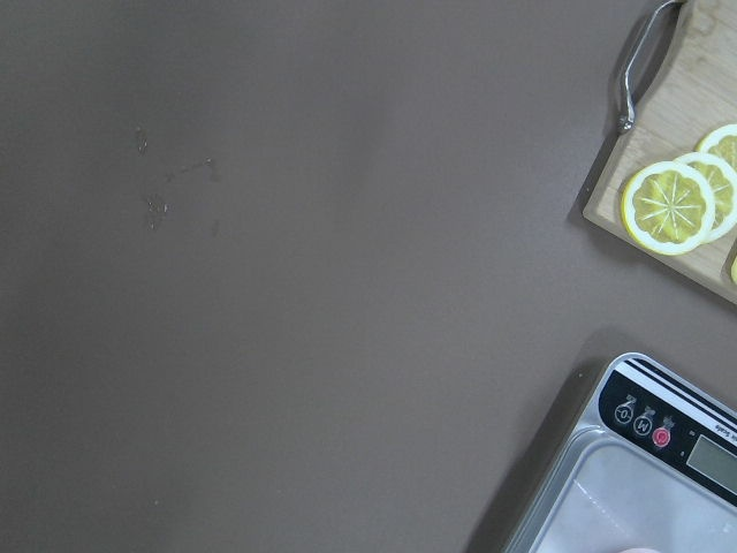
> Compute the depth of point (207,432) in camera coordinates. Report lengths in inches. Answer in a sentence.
The depth at point (207,432) is 12.7 in.
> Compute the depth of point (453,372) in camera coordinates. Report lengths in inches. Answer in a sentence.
The depth at point (453,372) is 13.4 in.
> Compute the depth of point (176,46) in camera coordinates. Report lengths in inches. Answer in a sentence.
The depth at point (176,46) is 12.8 in.
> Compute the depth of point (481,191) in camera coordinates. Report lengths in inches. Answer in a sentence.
The depth at point (481,191) is 13.6 in.
